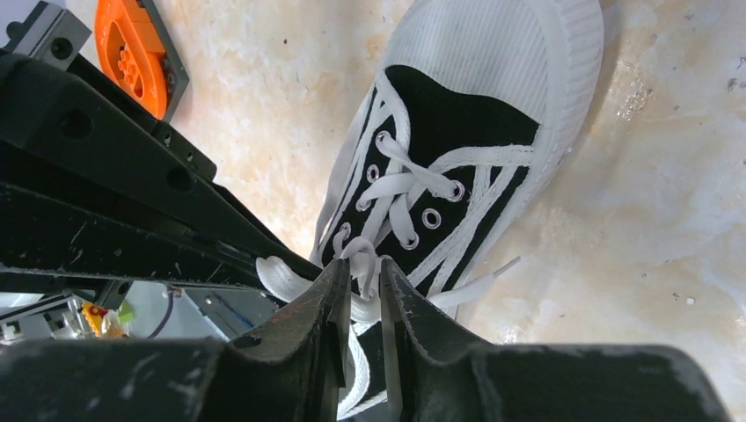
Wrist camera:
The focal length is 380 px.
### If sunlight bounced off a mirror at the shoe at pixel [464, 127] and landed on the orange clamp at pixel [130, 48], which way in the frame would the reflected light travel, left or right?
left

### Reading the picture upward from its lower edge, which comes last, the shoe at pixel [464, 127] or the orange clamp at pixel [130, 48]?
the orange clamp

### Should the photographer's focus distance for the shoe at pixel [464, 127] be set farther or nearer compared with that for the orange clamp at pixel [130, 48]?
nearer

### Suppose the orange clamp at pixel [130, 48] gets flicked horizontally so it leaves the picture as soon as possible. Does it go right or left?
left

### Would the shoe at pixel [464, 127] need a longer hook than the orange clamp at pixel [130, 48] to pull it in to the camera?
no

